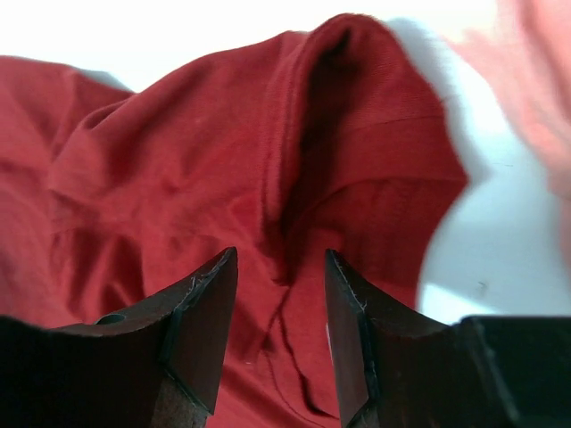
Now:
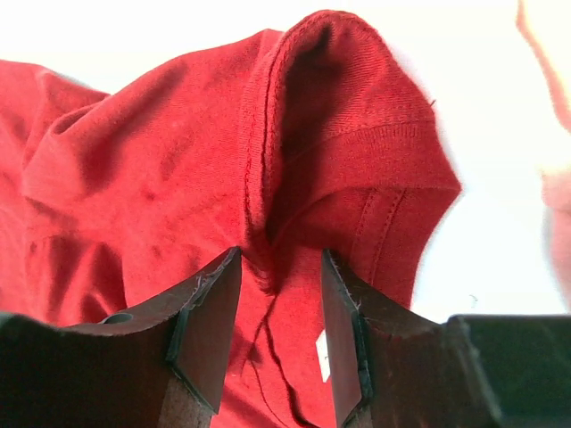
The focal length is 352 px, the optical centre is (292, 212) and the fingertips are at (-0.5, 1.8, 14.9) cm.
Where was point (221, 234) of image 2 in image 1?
[239, 226]
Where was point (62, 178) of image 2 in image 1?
[87, 173]
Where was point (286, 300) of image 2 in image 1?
[301, 289]
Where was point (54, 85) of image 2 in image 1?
[81, 84]
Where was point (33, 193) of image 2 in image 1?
[59, 187]
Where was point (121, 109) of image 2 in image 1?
[147, 106]
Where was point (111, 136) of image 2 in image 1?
[137, 132]
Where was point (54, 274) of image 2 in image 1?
[76, 264]
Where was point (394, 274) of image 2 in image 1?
[404, 262]
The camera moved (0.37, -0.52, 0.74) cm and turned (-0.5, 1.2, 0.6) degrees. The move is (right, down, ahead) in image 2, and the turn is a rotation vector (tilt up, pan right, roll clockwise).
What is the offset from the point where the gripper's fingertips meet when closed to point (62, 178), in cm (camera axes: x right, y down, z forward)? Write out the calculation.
Same point in image 1: (87, 173)
Lens distortion: small, but the shift is too small to rely on once the turn is undone
Estimated depth ≈ 18.5 cm
Right of the camera ≈ -12.3 cm
Down from the camera ≈ -1.8 cm
From the fingertips = (right, down, depth) − fingertips = (-12.3, -1.8, 18.5) − (-0.5, 1.8, 14.9) = (-11.8, -3.6, 3.6) cm
Would the fingertips close on that exact spot? no
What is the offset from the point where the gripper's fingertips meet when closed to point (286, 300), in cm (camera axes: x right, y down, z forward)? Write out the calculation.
Same point in image 1: (301, 289)
Lens distortion: small
With the camera's turn undone = (301, 289) rotated by (0.5, -1.2, -0.6) degrees = (294, 286)
Disparity in y = 286 − 300 = -14 px
Pixels from centre = 286 − 212 = 74 px
Depth = (focal length × move down − pixels from centre × move ahead) / disparity = (352 × (-0.52) − 74 × 0.74) / (-14) = (-183.04 − 54.76) / (-14) = -237.8 / (-14) = 17.0 cm
Right of the camera = (x − centre x) × depth / focal length = (286 − 292) × 17.0 / 352 = -0.3 cm
Down from the camera = (y − centre y) × depth / focal length = (300 − 212) × 17.0 / 352 = 4.2 cm
From the fingertips = (right, down, depth) − fingertips = (-0.3, 4.2, 17.0) − (-0.5, 1.8, 14.9) = (0.2, 2.4, 2.1) cm
Would the fingertips close on that exact spot? no
